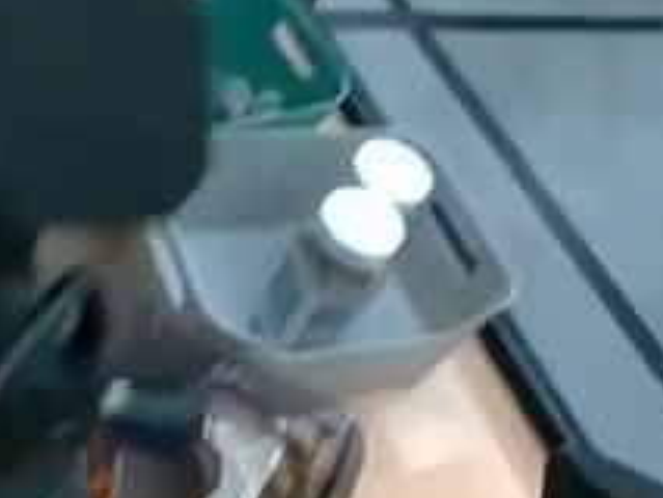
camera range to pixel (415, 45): 8.2 ft
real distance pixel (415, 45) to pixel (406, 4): 0.6 ft
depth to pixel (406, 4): 8.6 ft
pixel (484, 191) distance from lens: 7.2 ft
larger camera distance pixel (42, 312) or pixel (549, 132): pixel (549, 132)
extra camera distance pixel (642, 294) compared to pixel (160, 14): 6.4 ft
